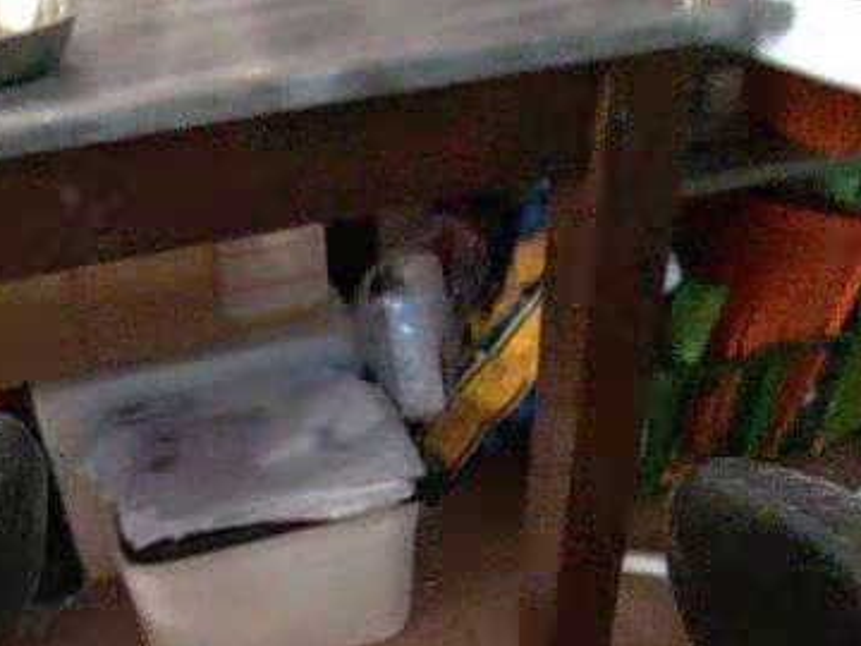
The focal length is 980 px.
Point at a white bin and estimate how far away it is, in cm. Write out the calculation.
Location: (314, 592)
Edge pixels: (143, 627), (413, 573)
Apparent size = √((413 - 143)² + (627 - 573)²) = 275 px
True size ≈ 28.8 cm
Distance = focal length × true size / apparent size = 980 × 28.8 / 275 = 102.6 cm
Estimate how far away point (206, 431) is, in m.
1.017
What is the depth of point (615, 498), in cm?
77.2
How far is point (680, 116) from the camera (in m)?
0.586
